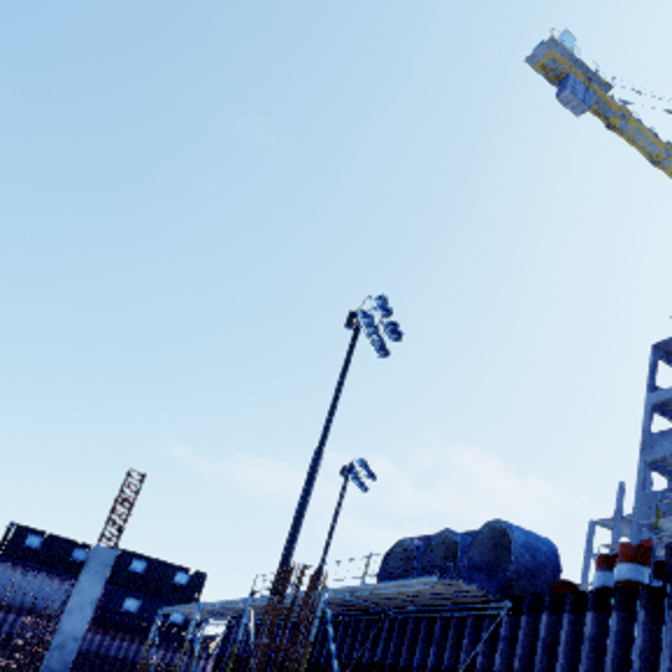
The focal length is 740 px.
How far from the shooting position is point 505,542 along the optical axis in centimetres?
1455

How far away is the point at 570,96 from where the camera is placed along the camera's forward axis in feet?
190

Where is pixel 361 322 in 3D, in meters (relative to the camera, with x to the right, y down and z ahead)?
(1.11, -0.38, 26.75)

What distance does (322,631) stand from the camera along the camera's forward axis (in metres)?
17.5

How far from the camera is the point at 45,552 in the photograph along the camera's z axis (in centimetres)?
5151

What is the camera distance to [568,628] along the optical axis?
10.3 metres

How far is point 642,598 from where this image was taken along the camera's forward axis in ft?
30.3

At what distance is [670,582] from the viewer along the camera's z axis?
986 cm

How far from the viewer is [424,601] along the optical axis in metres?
13.1

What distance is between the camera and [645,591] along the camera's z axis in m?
9.25
